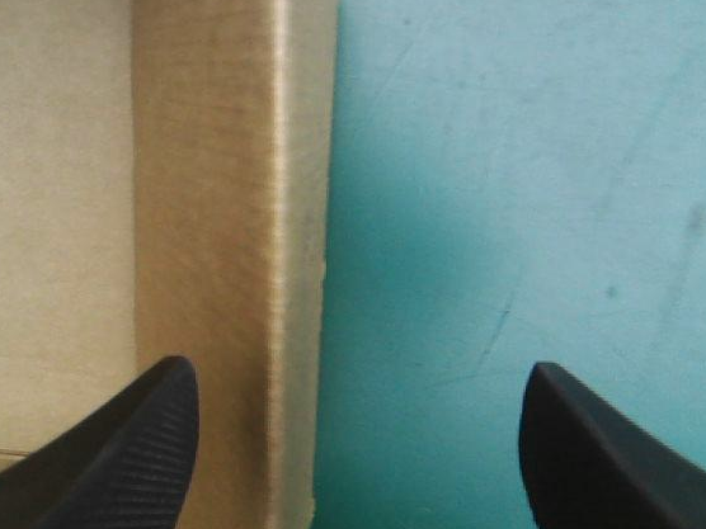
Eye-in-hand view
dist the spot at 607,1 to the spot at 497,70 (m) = 0.042
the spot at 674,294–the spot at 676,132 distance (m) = 0.056
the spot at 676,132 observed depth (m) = 0.213
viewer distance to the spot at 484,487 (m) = 0.236
